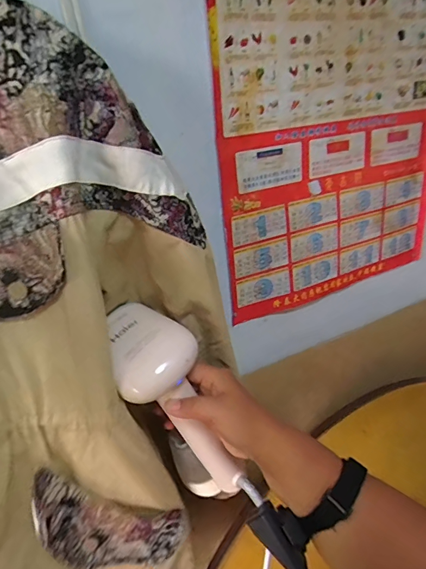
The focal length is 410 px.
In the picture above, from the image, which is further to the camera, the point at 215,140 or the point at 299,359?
the point at 299,359

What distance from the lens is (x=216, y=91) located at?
48.1cm

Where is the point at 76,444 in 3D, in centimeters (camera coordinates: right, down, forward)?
(-13.4, 15.7, 40.1)

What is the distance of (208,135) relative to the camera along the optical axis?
0.500 metres

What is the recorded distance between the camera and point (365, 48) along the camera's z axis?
1.771 ft

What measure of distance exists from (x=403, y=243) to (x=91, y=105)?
0.649 metres

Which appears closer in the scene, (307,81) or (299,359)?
(307,81)

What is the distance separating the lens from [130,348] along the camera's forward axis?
41.0 centimetres

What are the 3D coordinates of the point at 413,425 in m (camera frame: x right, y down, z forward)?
(0.379, 0.266, 0.774)

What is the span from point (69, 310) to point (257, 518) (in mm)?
283

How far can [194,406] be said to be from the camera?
414 mm

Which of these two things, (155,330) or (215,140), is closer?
(155,330)

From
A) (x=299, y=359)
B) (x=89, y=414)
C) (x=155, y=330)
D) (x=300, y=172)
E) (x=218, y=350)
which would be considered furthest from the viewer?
(x=299, y=359)

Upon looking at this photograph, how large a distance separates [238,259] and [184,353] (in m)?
0.221

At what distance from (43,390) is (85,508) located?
0.451 ft

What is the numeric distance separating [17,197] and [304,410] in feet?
2.017

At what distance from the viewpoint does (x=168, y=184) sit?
1.340 ft

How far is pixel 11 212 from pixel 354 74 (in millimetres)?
471

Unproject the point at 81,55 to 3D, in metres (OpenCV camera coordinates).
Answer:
(-0.113, -0.196, 0.351)

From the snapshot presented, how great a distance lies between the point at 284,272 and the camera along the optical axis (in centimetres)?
63.4

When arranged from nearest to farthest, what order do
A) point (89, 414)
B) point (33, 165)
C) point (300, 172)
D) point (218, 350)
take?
point (33, 165) < point (89, 414) < point (218, 350) < point (300, 172)

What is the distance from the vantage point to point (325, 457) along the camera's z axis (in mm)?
423

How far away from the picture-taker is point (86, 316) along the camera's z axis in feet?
1.216
